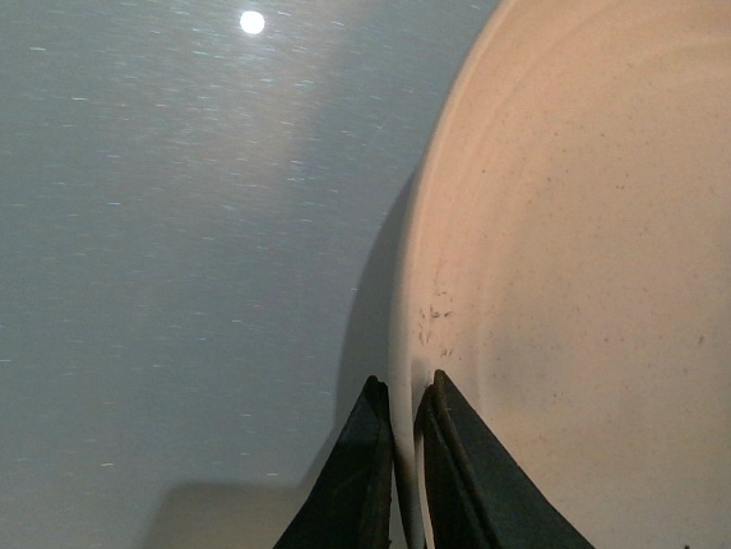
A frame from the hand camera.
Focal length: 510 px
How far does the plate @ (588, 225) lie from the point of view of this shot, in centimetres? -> 11.9 cm
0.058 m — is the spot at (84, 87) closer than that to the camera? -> no
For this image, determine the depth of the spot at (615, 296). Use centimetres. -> 11.9 cm
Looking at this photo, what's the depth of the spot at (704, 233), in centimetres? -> 12.9 cm
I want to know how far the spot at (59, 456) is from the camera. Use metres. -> 0.115 m
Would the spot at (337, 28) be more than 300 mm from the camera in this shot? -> no
